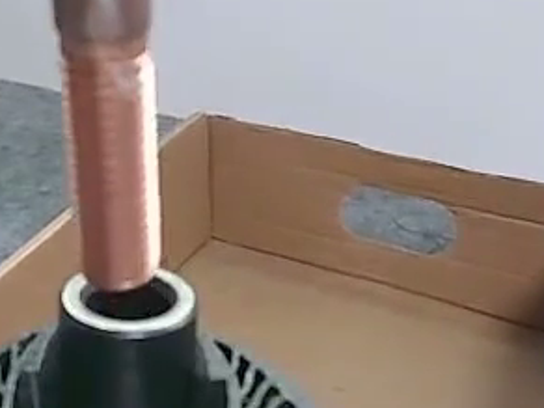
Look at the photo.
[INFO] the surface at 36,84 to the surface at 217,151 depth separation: 192 millimetres
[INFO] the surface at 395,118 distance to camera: 488 millimetres
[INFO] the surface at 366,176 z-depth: 375 millimetres
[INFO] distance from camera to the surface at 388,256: 388 millimetres
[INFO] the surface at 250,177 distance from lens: 399 millimetres
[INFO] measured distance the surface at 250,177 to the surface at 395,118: 126 millimetres
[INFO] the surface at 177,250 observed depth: 395 millimetres
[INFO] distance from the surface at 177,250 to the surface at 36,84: 255 millimetres
